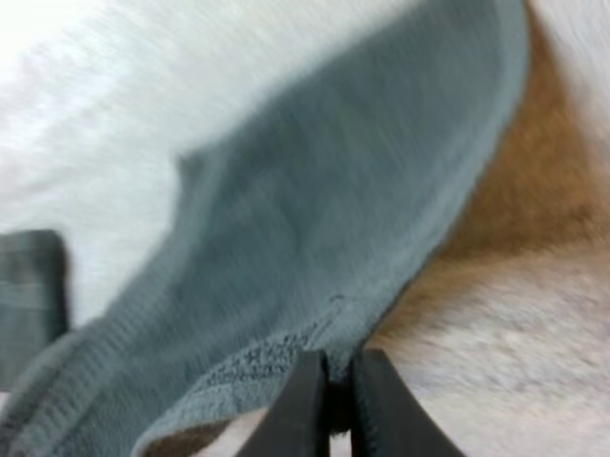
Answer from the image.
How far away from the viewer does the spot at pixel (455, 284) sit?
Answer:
It's roughly 32.4 cm from the lens.
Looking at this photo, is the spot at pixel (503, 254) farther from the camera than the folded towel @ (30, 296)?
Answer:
no
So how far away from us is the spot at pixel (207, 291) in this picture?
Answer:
The camera is 44.0 cm from the spot at pixel (207, 291).
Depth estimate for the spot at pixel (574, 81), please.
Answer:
Maybe 29.5 cm.
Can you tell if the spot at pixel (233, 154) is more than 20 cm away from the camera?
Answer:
yes
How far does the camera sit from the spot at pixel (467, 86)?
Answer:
34.9 cm from the camera.
